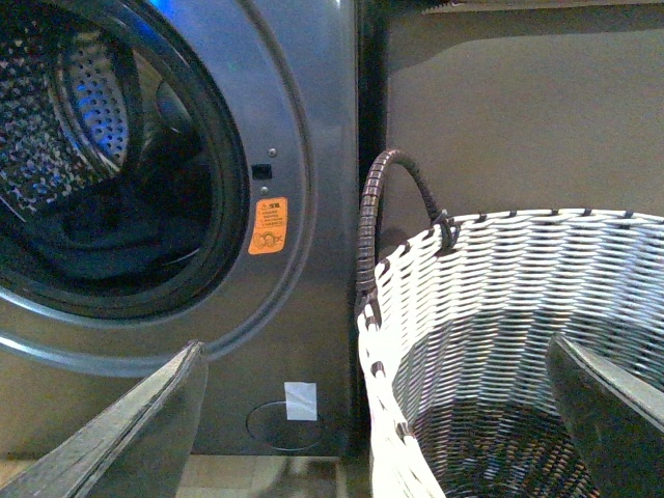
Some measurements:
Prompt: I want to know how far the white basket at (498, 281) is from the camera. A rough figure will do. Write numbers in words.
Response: seventeen inches

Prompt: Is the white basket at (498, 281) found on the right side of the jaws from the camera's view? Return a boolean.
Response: true

